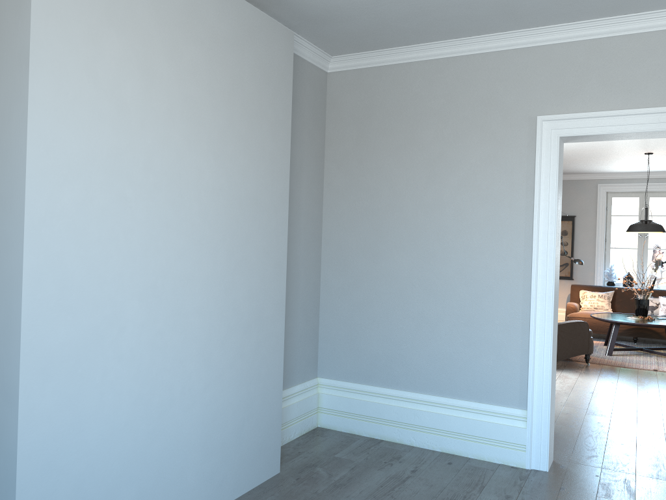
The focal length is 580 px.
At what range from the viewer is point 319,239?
431 centimetres

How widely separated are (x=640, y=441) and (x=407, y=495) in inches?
83.0

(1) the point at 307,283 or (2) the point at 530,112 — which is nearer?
(2) the point at 530,112

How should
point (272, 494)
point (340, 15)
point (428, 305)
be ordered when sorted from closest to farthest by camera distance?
1. point (272, 494)
2. point (340, 15)
3. point (428, 305)

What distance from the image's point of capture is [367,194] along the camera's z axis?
4179 mm

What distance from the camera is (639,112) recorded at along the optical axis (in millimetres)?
3333

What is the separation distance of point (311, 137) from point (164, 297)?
2.01 m

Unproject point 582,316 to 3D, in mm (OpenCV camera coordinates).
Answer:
(3865, 1081, 8937)

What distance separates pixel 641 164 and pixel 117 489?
8836 millimetres

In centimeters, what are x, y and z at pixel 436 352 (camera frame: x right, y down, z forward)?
(70, 72, 392)

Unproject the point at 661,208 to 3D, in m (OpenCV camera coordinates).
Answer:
(5.48, -0.64, 9.63)

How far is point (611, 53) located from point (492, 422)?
7.82 ft

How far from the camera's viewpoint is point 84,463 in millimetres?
2199

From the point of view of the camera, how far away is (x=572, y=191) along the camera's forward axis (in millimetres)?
10234

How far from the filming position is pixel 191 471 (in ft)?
8.97

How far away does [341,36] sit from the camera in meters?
3.83

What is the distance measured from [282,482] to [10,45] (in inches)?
100

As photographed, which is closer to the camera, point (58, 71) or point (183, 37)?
point (58, 71)

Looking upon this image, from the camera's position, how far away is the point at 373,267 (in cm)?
415

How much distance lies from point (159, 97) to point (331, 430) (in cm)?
273

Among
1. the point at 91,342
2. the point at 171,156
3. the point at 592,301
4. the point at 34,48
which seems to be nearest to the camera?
the point at 34,48

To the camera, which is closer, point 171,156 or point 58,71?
point 58,71

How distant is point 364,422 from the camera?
4119mm
